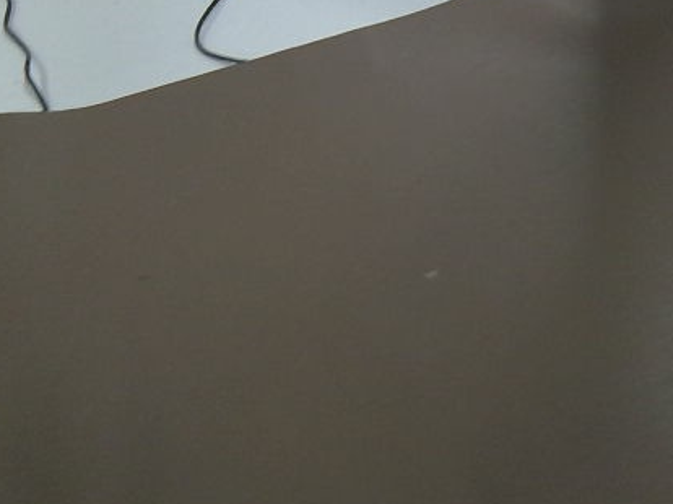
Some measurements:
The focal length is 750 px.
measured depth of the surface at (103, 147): 35.5 cm
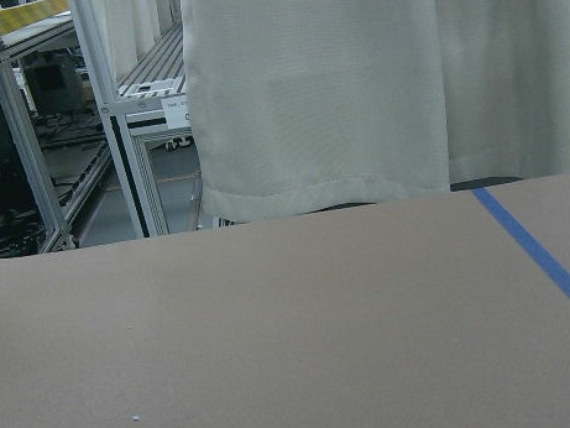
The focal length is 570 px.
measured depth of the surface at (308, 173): 99.7 cm
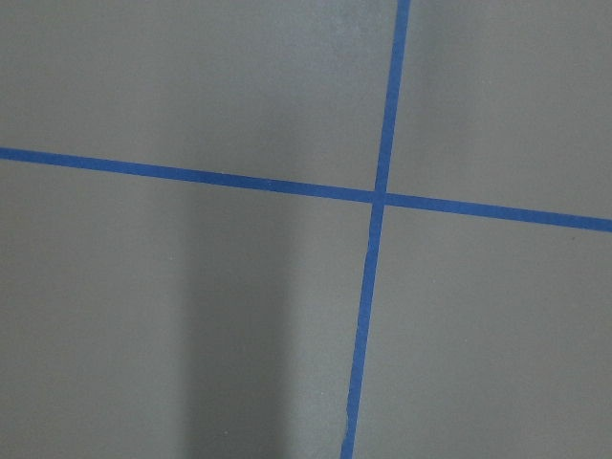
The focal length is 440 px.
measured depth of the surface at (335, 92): 38.0 cm
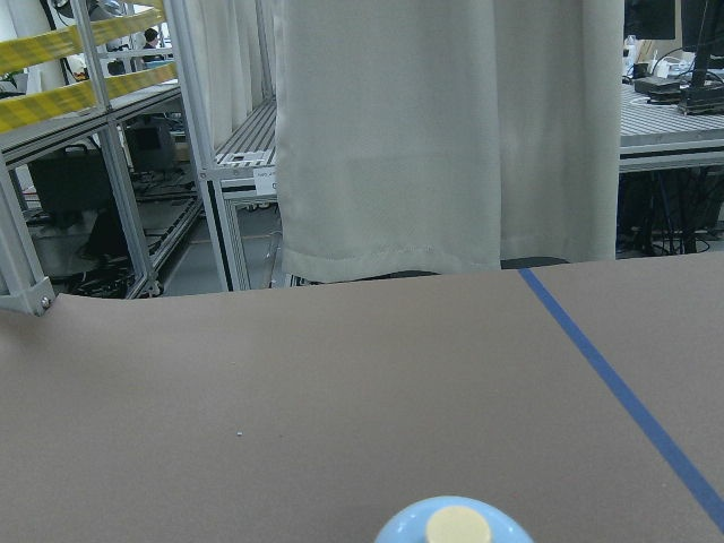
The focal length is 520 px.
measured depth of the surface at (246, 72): 154.5 cm
